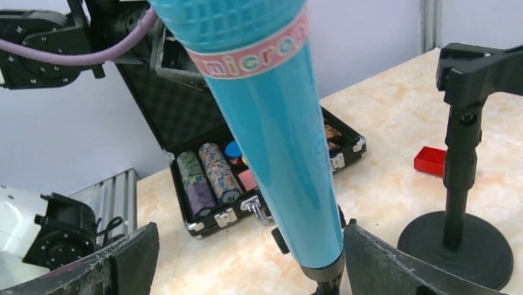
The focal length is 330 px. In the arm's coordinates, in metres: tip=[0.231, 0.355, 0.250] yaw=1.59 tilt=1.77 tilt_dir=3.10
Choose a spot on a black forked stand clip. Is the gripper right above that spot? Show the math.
Black forked stand clip: at (448, 238)
Where the gripper would land: below the image
Offset right in the image ≈ 0.152 m
Offset up in the image ≈ 0.129 m
Image right, in the arm's axes = (cos(yaw), sin(yaw)) = (cos(1.59), sin(1.59)) = (-0.019, 1.000)
Image up, in the arm's axes = (-sin(yaw), cos(yaw)) = (-1.000, -0.019)
Move = offset right × image right + offset up × image up = 0.152 × (-0.019, 1.000) + 0.129 × (-1.000, -0.019) = (-0.132, 0.150) m
New position = tip + move = (0.231, 0.355) + (-0.132, 0.150) = (0.099, 0.505) m
Distance to move = √((-0.132)² + 0.150²) = 0.200 m
Lined up (within 0.02 m)? 0.200 ≥ 0.02, so no
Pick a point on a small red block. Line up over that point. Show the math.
Small red block: at (430, 157)
Where the gripper would land: below the image
Offset right in the image ≈ 0.191 m
Offset up in the image ≈ 0.273 m
Image right, in the arm's axes = (cos(yaw), sin(yaw)) = (cos(1.59), sin(1.59)) = (-0.019, 1.000)
Image up, in the arm's axes = (-sin(yaw), cos(yaw)) = (-1.000, -0.019)
Move = offset right × image right + offset up × image up = 0.191 × (-0.019, 1.000) + 0.273 × (-1.000, -0.019) = (-0.277, 0.186) m
New position = tip + move = (0.231, 0.355) + (-0.277, 0.186) = (-0.046, 0.541) m
Distance to move = √((-0.277)² + 0.186²) = 0.334 m
Lined up already (within 0.02 m)? 0.334 ≥ 0.02, so no
